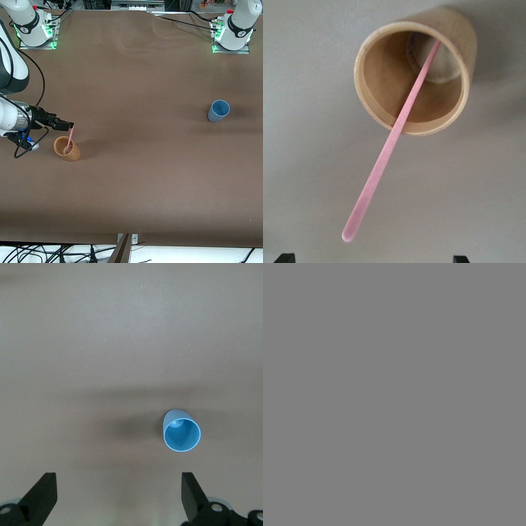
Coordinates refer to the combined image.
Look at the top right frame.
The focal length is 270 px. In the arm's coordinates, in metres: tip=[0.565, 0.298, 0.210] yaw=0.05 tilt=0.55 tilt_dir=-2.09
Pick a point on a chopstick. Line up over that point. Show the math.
Chopstick: at (389, 142)
Spot straight below the gripper: (436, 123)
Error right in the image ~ -0.014 m
Error up in the image ~ 0.045 m (as if seen from straight overhead; perspective puts the point's pixel below the landing spot)
Image right, in the arm's axes = (cos(yaw), sin(yaw)) = (cos(0.05), sin(0.05)) = (0.999, 0.050)
Image up, in the arm's axes = (-sin(yaw), cos(yaw)) = (-0.050, 0.999)
Move = error right * image right + error up * image up = -0.014 * (0.999, 0.050) + 0.045 * (-0.050, 0.999) = (-0.016, 0.044) m
Target = tip + move = (0.565, 0.298) + (-0.016, 0.044) = (0.549, 0.342) m
Length of the move = sqrt((-0.016)**2 + 0.044**2) = 0.047 m
Lined up already (within 0.02 m)? 0.047 >= 0.02, so no
